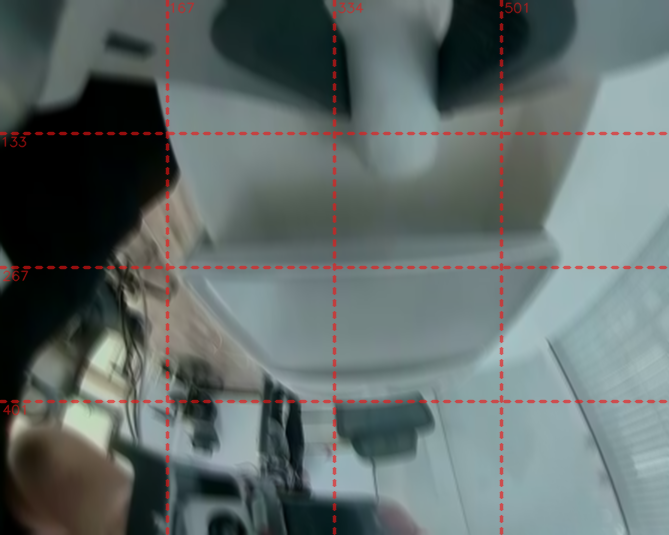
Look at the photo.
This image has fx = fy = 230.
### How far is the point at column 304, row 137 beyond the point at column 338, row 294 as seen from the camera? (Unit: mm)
32 millimetres

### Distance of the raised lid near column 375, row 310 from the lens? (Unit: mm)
122 millimetres

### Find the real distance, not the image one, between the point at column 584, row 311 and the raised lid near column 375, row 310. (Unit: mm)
550 millimetres

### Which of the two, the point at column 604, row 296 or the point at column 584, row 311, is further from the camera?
the point at column 584, row 311

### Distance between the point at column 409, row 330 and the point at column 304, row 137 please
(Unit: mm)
142 millimetres

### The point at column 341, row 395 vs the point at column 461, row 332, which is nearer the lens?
the point at column 461, row 332

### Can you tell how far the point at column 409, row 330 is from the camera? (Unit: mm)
139 millimetres

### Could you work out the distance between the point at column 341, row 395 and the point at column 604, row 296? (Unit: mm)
519 millimetres

